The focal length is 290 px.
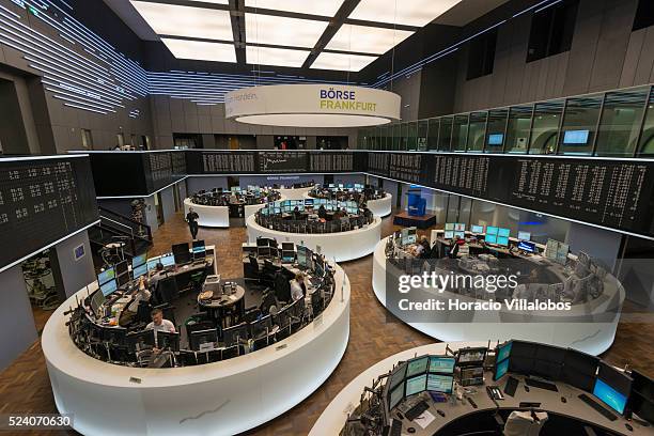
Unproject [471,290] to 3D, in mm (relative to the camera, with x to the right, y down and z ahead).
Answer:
(2980, 1484, 6062)

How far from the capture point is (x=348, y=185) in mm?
19172

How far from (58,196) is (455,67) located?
17116mm

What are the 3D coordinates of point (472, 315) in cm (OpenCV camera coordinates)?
(289, 193, 583)

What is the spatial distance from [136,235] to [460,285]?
1145 cm

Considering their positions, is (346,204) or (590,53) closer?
(590,53)

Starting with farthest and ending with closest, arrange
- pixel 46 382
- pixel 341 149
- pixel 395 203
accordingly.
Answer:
pixel 341 149 > pixel 395 203 > pixel 46 382

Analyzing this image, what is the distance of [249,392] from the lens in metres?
4.09

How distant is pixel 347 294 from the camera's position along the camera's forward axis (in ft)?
19.8

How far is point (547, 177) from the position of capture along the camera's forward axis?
8.00 m

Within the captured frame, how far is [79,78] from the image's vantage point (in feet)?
31.4

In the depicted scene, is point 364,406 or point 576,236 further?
point 576,236

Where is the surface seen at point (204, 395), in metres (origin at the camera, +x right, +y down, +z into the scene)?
(-1.60, 2.32, 3.84)

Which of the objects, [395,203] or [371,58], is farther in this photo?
[395,203]

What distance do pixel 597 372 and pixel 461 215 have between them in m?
9.96

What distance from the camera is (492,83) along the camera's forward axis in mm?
13086

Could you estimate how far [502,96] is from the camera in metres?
12.5

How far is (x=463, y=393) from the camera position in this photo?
386 cm

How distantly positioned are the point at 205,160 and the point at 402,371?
17.7 m

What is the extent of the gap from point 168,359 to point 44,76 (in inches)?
336

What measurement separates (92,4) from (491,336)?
1616 cm

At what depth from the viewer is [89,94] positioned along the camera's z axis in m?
10.2

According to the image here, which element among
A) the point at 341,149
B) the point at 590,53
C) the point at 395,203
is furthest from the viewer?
the point at 341,149
